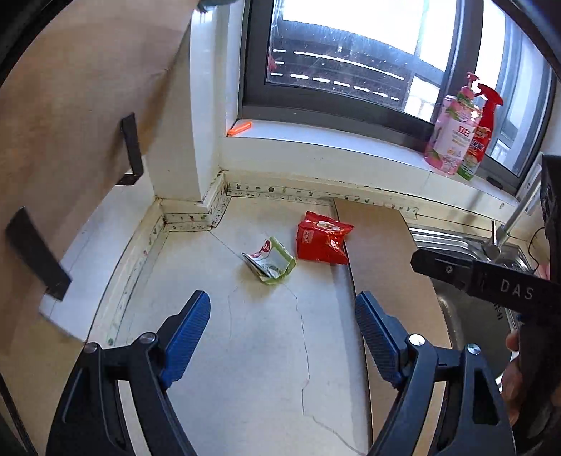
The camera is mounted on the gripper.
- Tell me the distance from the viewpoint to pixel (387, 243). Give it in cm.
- Somewhere near 36.3 cm.
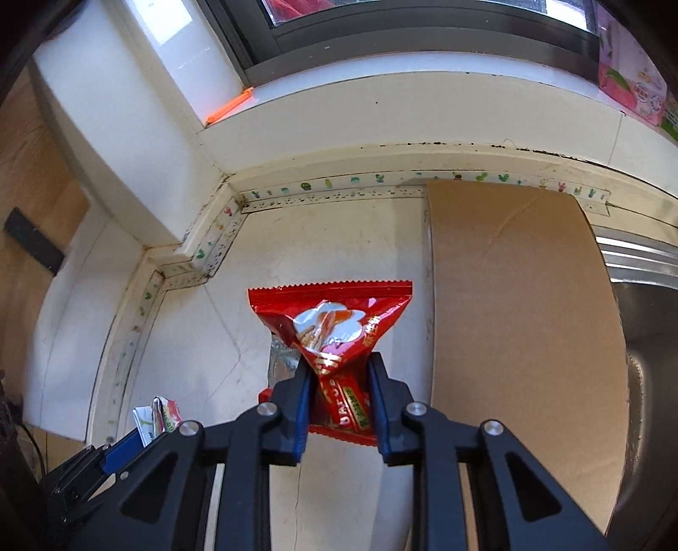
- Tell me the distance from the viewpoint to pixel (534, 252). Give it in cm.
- Somewhere near 15.5 cm.
